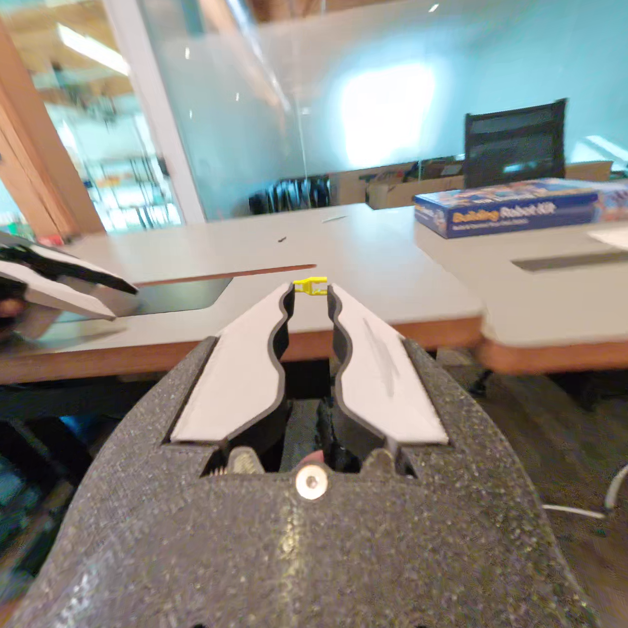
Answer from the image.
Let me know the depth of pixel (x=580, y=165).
about 2244 millimeters

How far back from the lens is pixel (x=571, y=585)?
about 43 millimeters

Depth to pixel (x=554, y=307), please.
about 272 millimeters

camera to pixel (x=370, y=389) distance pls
about 76 millimeters

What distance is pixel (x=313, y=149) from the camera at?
about 2361 millimeters

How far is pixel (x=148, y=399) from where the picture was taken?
about 72 millimeters

